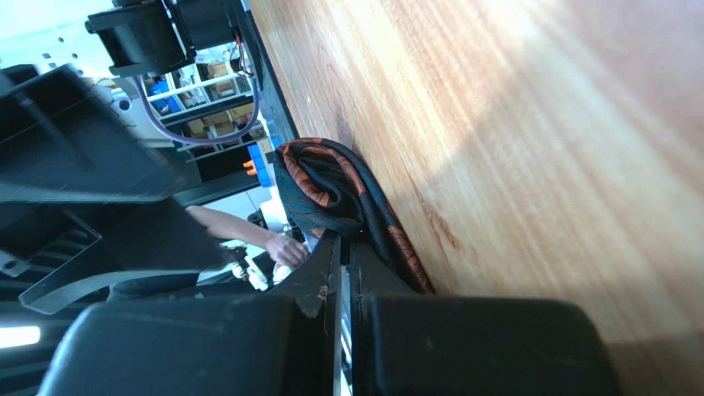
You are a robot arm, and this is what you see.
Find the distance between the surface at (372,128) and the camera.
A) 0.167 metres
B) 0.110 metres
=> B)
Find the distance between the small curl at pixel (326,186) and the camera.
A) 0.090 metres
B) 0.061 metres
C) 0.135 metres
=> C)
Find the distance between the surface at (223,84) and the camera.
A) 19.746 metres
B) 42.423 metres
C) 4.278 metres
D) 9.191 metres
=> C)
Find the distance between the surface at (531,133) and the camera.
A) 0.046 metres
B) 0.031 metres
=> A)
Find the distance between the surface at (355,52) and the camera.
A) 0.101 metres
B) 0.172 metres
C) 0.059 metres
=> A)
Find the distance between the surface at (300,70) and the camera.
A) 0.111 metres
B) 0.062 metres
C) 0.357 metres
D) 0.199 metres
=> D)
